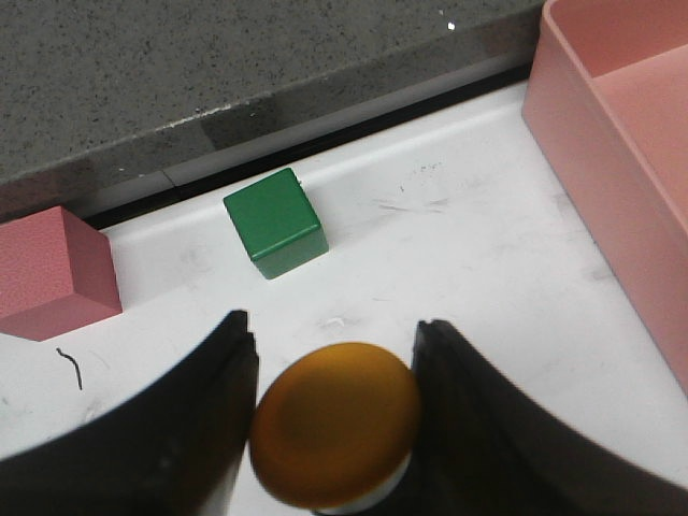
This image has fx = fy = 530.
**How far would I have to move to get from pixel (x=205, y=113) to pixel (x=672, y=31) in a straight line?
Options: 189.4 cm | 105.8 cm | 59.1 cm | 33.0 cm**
33.0 cm

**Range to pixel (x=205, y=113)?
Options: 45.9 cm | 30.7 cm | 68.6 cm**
30.7 cm

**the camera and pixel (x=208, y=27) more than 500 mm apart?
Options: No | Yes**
No

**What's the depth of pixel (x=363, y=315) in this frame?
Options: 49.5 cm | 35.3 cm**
35.3 cm

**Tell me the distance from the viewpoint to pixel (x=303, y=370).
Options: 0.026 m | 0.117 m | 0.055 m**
0.117 m

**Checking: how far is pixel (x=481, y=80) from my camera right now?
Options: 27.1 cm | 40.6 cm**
40.6 cm

